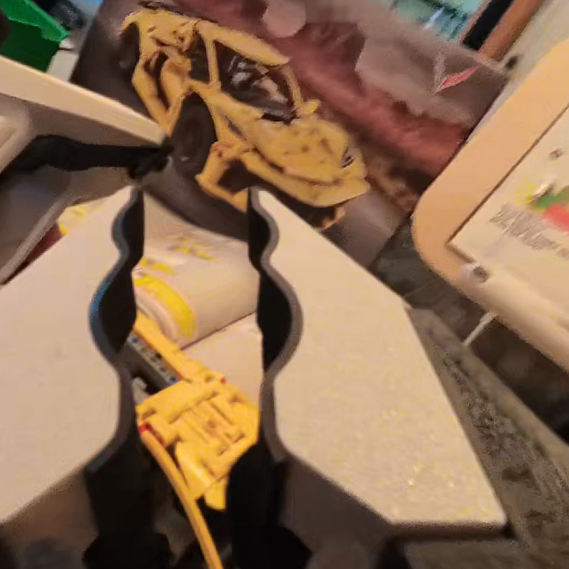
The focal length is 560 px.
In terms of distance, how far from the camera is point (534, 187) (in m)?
0.46

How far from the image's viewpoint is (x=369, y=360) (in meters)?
0.09

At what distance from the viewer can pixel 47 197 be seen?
0.581 feet

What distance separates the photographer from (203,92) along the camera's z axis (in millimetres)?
542

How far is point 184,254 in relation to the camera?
462mm

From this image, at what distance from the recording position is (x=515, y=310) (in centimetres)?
43.9

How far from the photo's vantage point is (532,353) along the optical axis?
10.261 ft

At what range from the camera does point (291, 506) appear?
7.5 cm
